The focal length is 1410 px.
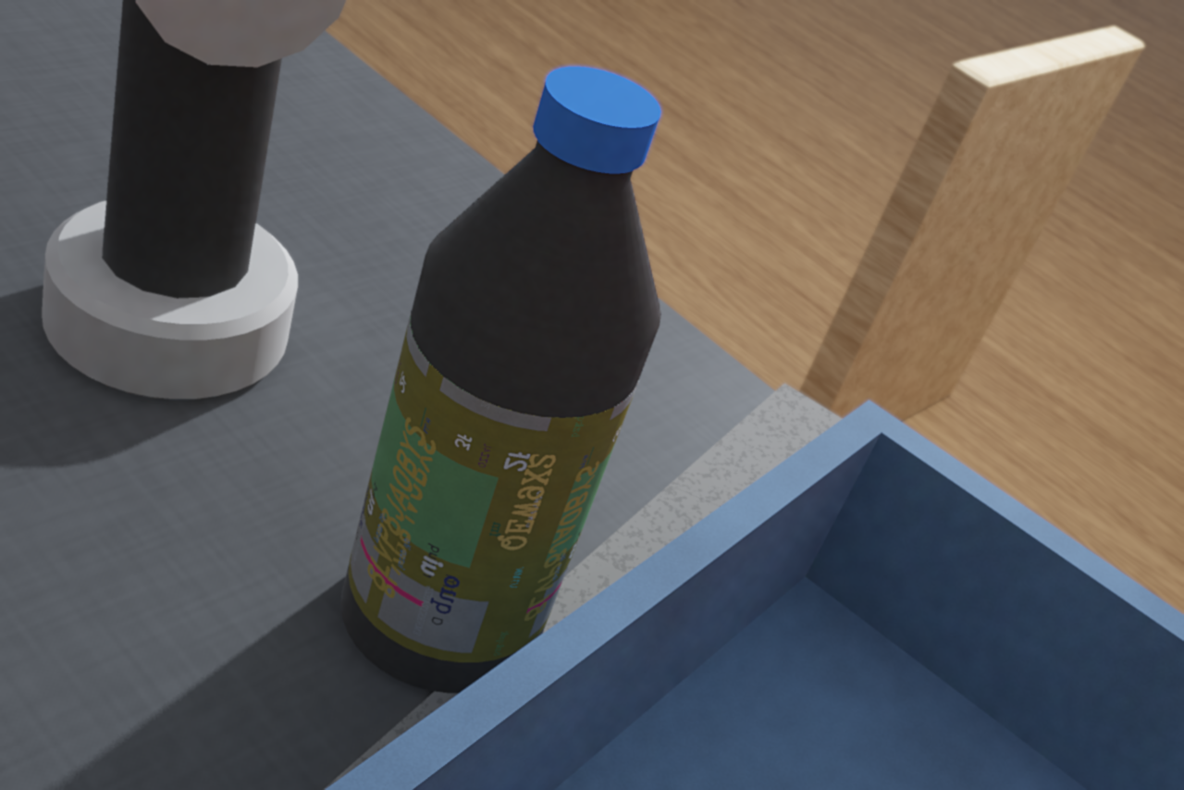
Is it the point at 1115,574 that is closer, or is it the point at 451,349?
the point at 451,349

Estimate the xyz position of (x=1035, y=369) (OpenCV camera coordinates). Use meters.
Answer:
(0.697, -0.040, 2.212)

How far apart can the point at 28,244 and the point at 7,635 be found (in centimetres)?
20.1

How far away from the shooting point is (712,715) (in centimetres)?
45.7

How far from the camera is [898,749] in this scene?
1.537 ft

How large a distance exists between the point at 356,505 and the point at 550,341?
0.537 ft

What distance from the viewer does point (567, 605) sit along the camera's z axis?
482mm

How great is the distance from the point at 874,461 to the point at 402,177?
29.7 centimetres

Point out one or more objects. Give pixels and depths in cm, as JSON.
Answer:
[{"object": "bottle", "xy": [508, 395], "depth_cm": 36.6}]

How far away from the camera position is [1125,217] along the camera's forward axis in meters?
2.774

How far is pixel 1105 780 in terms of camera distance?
0.472m

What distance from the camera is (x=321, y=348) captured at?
558 millimetres

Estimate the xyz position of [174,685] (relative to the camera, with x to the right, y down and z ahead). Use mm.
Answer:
(-123, 86, 416)

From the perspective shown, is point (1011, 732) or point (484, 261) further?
point (1011, 732)

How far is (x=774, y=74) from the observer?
9.334 feet

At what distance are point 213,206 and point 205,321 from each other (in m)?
0.041

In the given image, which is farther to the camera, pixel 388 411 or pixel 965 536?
pixel 965 536

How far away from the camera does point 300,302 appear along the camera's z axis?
57.7cm
